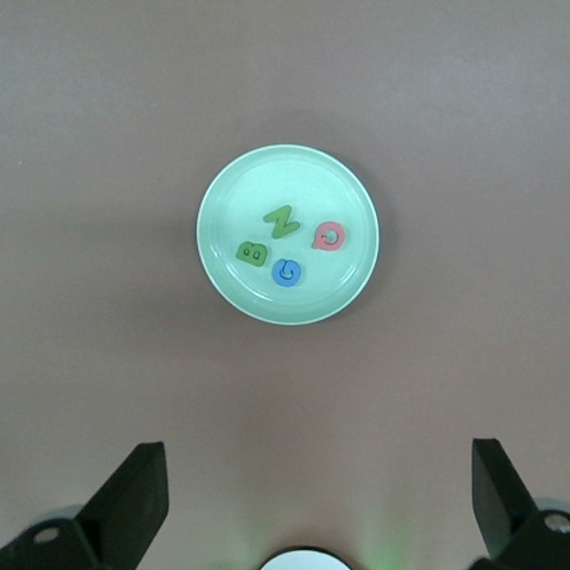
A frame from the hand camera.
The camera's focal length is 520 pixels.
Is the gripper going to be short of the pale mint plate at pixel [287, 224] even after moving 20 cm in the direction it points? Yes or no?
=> Yes
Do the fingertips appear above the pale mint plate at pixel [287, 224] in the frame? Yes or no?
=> No
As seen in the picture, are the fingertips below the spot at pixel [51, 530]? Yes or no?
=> No
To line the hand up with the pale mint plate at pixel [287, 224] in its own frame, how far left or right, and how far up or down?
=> Left: 6.0 cm, then up: 5.2 cm
